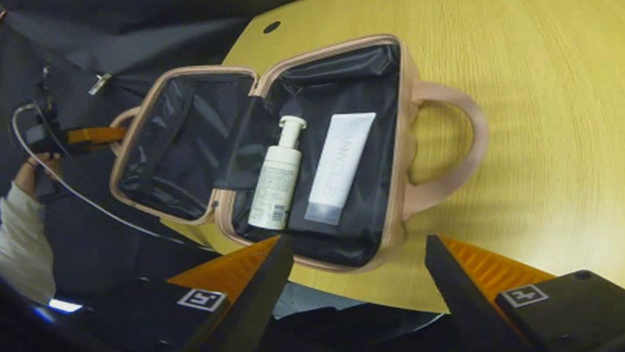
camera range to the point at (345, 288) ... 292 mm
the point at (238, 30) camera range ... 656 mm
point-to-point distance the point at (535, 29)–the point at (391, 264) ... 413 mm
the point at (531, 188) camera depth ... 194 mm
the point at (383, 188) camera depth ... 291 mm
